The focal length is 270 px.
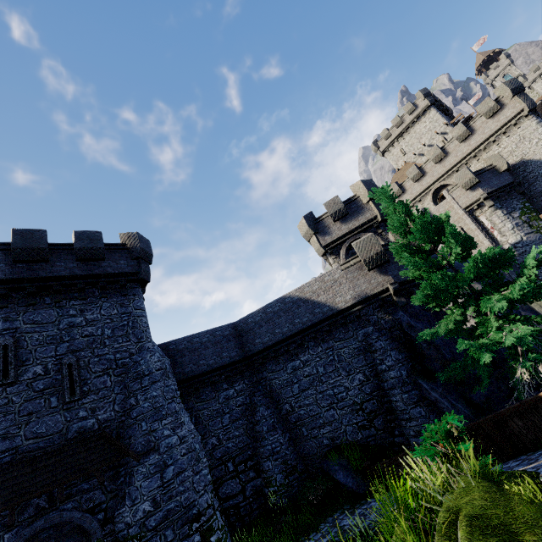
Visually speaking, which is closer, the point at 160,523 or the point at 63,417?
the point at 160,523

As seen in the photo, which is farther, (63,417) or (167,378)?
(167,378)

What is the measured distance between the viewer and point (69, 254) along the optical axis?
14805 mm

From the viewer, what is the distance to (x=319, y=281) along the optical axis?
1727cm

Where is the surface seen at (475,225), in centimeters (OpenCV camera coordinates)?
(2031, -450, 2691)

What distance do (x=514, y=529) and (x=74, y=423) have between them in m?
14.5

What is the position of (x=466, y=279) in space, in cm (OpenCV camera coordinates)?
(692, 32, 960)

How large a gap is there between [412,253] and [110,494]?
16.0 meters

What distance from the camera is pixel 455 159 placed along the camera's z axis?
31500 millimetres

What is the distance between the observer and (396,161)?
161ft

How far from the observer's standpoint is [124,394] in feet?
43.1

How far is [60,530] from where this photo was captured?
34.6ft

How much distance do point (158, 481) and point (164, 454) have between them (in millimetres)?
948

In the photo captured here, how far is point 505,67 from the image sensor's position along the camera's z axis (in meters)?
74.4

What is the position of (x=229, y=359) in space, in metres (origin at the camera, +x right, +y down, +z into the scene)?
(-2.76, 5.82, 17.81)

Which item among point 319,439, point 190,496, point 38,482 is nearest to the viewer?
point 38,482

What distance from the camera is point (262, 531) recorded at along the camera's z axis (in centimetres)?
1249

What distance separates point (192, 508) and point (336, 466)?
7168 mm

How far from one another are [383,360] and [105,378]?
1416 cm

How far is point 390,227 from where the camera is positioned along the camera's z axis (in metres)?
12.0

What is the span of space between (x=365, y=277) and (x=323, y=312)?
329cm

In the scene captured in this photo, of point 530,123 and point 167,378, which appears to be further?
point 530,123

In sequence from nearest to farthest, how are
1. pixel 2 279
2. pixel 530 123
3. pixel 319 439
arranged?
pixel 2 279 < pixel 319 439 < pixel 530 123
